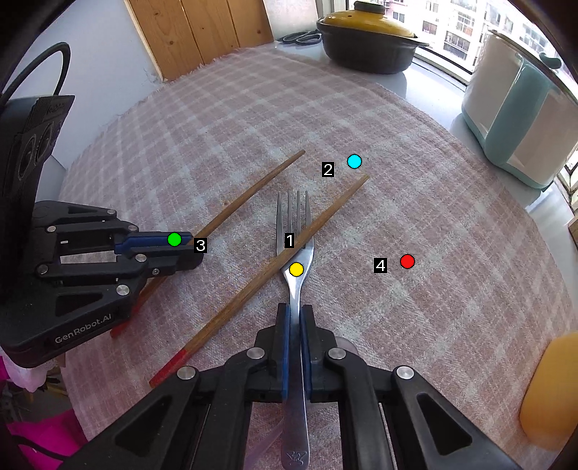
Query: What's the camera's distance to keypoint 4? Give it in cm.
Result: About 13.4 centimeters
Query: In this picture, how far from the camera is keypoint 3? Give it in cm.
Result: About 13.9 centimeters
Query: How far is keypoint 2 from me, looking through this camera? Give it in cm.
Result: About 16.9 centimeters
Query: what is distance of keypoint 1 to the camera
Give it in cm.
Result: About 13.8 centimeters
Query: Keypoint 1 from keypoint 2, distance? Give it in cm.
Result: About 10.4 centimeters
